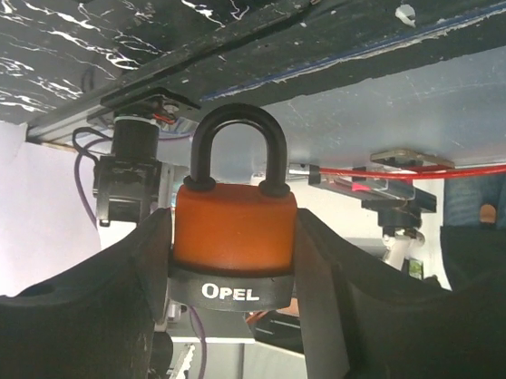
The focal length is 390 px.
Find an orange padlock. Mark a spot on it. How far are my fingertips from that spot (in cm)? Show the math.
Where the fingertips would meet: pixel (218, 212), depth ~ 14.9 cm
Orange padlock: pixel (234, 218), depth ~ 13.2 cm
Forward = object depth - fingertip depth = 13.2 - 14.9 = -1.7 cm
Right of the fingertips ~ 0.6 cm
Down from the fingertips ~ 0.0 cm
Distance = sqrt(forward**2 + right**2 + down**2) = sqrt((-1.7)**2 + 0.6**2 + 0.0**2) = 1.8 cm
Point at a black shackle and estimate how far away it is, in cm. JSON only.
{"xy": [234, 113], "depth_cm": 13.6}
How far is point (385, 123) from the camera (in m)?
0.526
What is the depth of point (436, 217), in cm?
108.7
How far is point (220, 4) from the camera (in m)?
0.294
